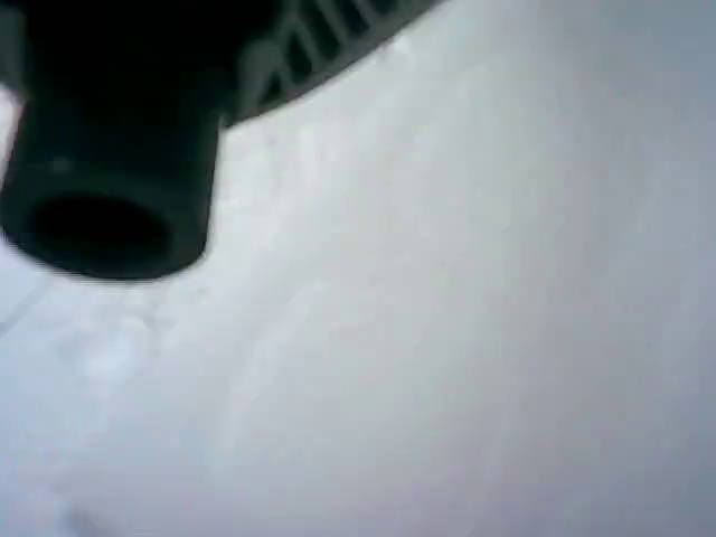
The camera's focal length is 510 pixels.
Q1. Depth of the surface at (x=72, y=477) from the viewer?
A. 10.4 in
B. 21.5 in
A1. A

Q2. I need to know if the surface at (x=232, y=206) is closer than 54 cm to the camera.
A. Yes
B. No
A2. A

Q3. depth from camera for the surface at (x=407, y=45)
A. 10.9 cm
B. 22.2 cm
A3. B

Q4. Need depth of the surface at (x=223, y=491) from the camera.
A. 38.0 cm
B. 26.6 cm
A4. B

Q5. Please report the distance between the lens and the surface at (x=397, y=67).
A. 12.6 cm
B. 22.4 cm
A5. B

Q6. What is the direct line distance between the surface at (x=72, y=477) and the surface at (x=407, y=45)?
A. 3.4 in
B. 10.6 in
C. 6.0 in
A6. B

